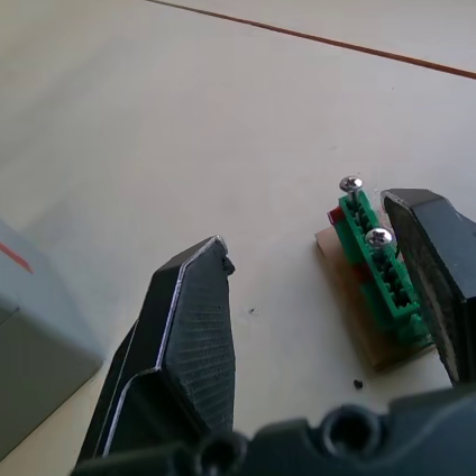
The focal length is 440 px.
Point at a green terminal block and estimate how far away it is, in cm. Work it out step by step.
Location: (383, 277)
Endpoints: (346, 195), (413, 345)
Size in the image = √((413 − 346)² + (345 − 195)²) = 164 px
True size ≈ 4.4 cm
Distance = focal length × true size / size in the image = 440 × 4.4 / 164 = 11.8 cm
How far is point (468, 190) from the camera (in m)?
0.137
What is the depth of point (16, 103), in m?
0.292
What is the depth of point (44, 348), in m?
0.116
